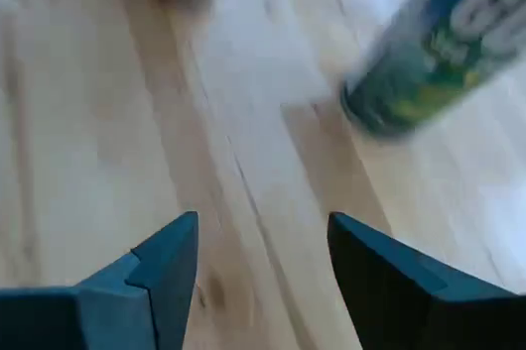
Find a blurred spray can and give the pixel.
(439, 53)
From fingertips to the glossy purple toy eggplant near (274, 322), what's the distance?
Not in frame.
